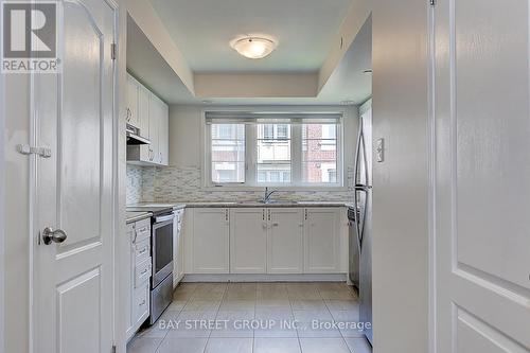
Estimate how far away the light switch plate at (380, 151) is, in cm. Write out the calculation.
Endpoints: (380, 138), (380, 162)
Physical size ≈ 13.0 cm
Apparent size = 162 - 138 = 24 px
Focal length ≈ 350 px
Distance = focal length × physical size / apparent size = 350 × 13.0 / 24 = 189.6 cm
